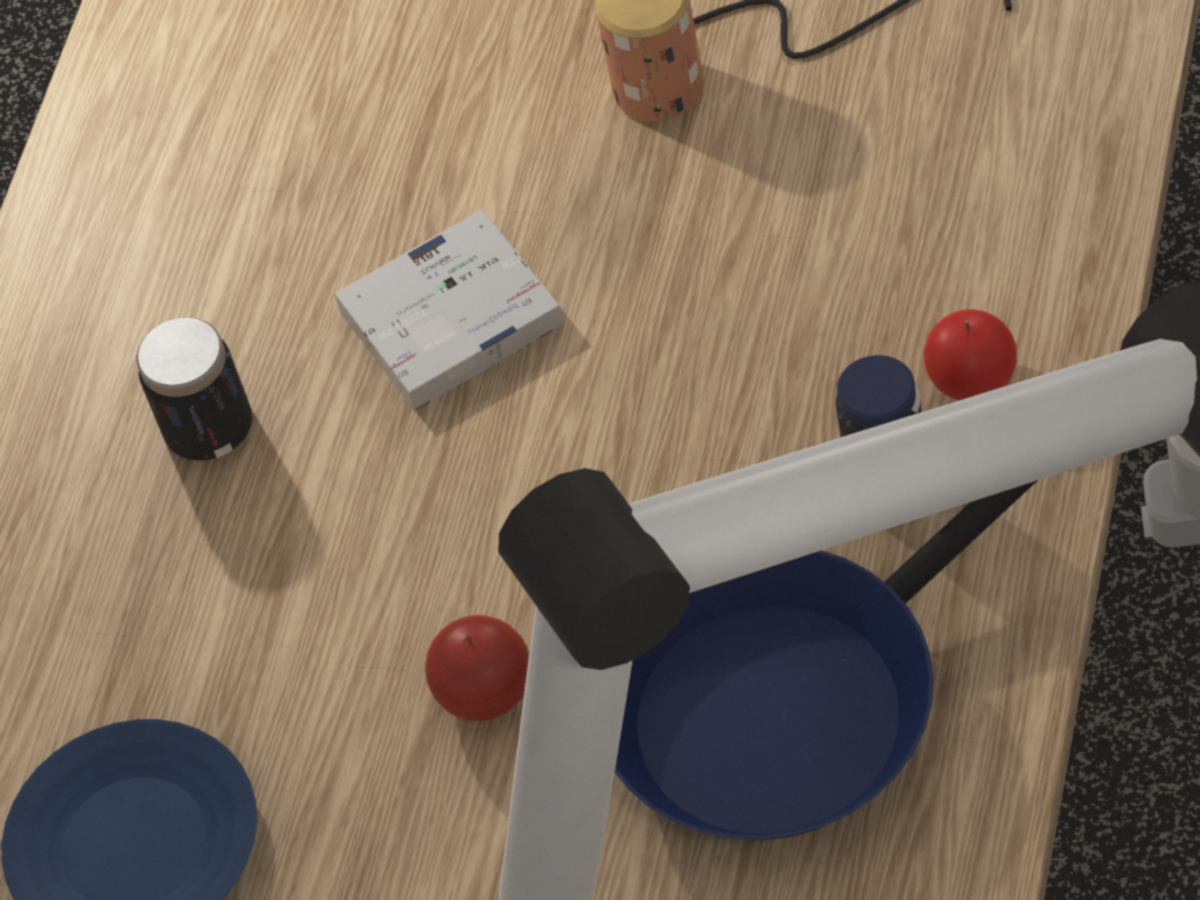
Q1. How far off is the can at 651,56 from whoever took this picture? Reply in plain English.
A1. Estimated at 2.85 m.

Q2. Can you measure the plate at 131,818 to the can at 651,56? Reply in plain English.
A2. Around 0.72 m, point to point.

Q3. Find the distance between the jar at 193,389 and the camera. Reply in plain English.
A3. Maybe 2.71 m.

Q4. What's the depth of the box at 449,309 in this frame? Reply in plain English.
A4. The depth is 2.81 m.

